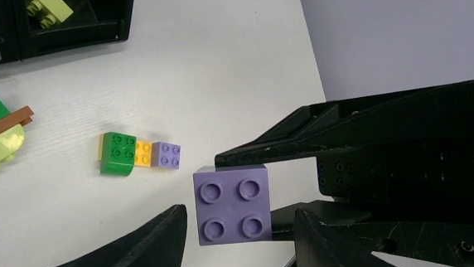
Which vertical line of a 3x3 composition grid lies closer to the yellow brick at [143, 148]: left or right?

left

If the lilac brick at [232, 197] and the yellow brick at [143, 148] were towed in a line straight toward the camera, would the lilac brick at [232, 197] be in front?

yes

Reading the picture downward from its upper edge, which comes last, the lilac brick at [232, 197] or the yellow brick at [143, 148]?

the lilac brick

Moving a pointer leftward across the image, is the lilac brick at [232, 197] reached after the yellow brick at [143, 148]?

no

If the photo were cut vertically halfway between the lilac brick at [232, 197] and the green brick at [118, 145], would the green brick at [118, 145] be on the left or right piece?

left

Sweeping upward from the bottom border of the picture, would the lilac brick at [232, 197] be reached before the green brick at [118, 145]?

yes

